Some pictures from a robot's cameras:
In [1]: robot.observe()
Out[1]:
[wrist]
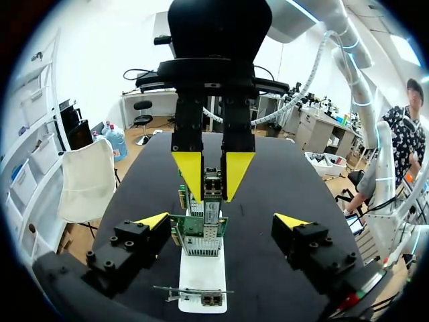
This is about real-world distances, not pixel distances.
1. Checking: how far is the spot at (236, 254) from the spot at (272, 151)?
43.8 cm.
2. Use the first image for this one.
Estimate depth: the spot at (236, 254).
23.2 cm.
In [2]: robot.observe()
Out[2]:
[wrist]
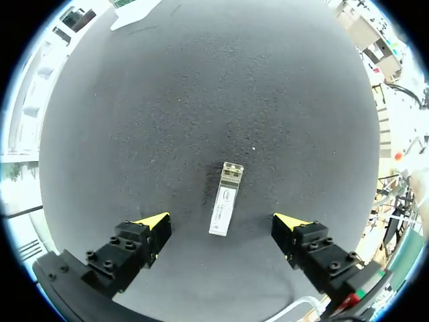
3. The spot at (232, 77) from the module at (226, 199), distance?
9.6 cm.
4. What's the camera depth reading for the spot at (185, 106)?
10.2 cm.
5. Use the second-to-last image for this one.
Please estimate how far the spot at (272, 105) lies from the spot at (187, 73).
286.5 cm.
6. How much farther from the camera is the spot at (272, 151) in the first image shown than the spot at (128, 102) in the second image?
45.4 cm.
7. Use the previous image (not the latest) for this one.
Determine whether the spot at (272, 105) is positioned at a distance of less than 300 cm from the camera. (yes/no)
Yes.
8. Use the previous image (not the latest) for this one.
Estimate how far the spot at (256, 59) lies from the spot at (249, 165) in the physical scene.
276.3 cm.
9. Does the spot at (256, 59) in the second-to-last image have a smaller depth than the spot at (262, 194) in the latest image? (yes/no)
No.
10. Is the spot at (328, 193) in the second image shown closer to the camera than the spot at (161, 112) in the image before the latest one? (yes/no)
Yes.
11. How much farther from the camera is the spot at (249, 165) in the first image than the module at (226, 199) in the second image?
36.9 cm.
